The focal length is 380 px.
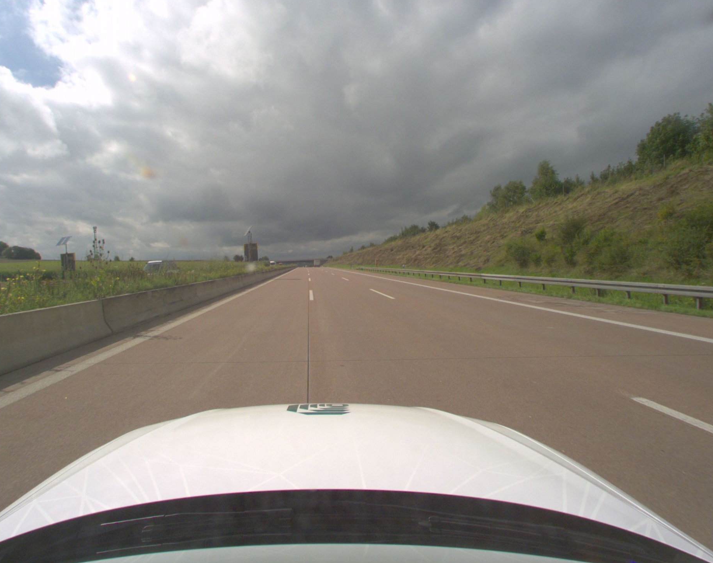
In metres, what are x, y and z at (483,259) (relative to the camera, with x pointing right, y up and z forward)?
(11.50, 2.10, 36.68)

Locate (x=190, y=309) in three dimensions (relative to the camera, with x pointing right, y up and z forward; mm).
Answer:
(-5750, -954, 12400)

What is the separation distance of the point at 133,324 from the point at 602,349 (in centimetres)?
993

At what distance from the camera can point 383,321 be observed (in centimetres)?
981

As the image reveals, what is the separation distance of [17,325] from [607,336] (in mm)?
10544

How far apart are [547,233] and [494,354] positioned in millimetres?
28945

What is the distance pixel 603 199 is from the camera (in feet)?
101

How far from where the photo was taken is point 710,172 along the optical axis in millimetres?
23695

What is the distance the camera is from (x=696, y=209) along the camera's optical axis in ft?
58.8

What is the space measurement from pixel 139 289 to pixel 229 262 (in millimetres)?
15521

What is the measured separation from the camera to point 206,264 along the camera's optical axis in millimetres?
20279

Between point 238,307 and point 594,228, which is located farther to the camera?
point 594,228

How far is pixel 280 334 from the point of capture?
25.9 feet

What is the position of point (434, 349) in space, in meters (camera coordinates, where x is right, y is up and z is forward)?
(1.28, -1.14, 6.78)

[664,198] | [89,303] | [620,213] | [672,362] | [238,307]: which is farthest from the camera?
[620,213]

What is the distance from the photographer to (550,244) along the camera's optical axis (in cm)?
2874

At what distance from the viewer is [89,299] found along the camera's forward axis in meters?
7.79

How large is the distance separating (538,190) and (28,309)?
52.4m

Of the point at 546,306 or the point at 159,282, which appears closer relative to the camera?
the point at 159,282

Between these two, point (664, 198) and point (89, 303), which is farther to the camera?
point (664, 198)

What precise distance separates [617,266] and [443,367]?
18.3m

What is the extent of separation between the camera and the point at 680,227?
17.7 metres

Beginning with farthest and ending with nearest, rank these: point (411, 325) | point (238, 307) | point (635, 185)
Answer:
1. point (635, 185)
2. point (238, 307)
3. point (411, 325)
